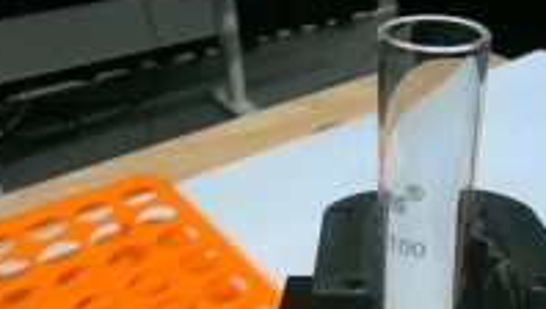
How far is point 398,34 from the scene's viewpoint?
0.244 ft

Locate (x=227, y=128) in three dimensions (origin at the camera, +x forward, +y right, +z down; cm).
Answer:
(52.5, -3.6, -2.1)

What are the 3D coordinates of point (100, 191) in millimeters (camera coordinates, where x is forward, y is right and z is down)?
(319, -85, 20)

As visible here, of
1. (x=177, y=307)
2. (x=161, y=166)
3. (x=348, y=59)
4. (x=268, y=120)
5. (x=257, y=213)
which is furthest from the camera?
(x=348, y=59)

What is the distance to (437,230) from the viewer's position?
76 mm

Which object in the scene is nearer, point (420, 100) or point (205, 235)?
point (420, 100)

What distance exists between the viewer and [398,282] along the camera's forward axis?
0.080 metres

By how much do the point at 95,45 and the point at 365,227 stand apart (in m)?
1.745

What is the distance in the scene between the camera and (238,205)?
38.7 centimetres

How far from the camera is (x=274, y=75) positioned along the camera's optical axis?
7.278ft

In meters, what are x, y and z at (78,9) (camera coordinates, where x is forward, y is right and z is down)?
(1.677, -0.485, -0.363)

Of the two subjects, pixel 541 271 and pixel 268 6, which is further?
pixel 268 6

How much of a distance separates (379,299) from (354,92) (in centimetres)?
50.8

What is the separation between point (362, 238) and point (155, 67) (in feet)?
7.556

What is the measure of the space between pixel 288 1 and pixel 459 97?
248.9cm

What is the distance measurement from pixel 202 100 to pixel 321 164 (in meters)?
1.687

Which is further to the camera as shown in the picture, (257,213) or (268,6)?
(268,6)

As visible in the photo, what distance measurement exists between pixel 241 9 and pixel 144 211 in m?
2.162

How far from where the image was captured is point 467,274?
0.087 metres

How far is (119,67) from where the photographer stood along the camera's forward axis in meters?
2.250

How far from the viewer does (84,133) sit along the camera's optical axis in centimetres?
191.7

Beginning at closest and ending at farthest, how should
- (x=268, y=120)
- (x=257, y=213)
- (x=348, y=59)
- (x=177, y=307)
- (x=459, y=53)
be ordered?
(x=459, y=53) → (x=177, y=307) → (x=257, y=213) → (x=268, y=120) → (x=348, y=59)

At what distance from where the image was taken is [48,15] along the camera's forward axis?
5.392ft
